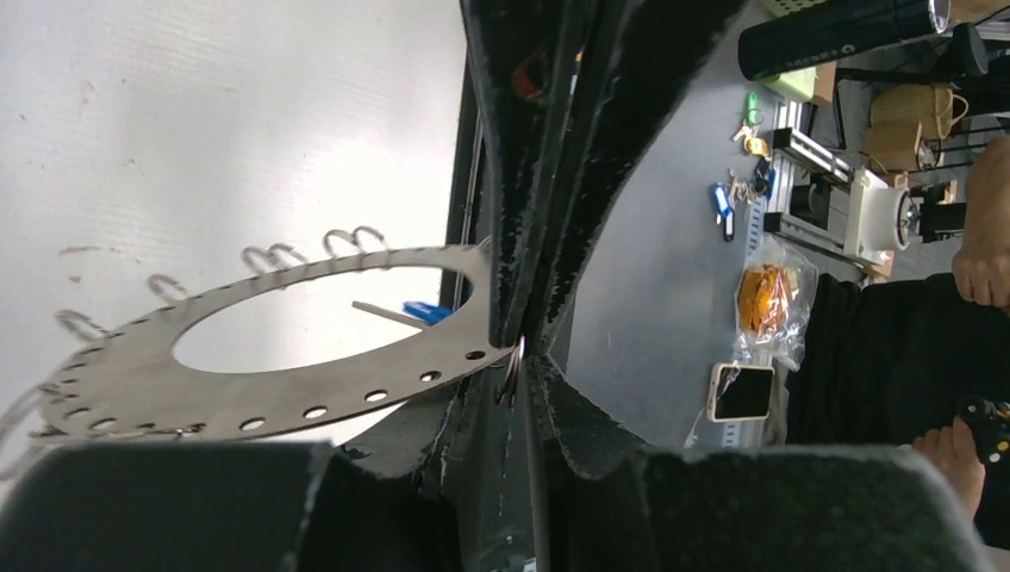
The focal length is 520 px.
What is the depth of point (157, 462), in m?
0.033
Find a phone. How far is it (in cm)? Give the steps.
Position in the image: (741, 381)
Edge pixels: (738, 419), (742, 366)
Span in pixels = sqrt((742 - 738)^2 + (419 - 366)^2) = 53 px
Physical span: about 7.9 cm
Distance from the camera = focal length * physical span / span in pixels = 520 * 7.9 / 53 = 77.5 cm
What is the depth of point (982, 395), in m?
0.817
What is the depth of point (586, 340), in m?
0.544
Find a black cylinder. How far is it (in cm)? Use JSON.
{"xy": [840, 29], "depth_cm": 60.7}
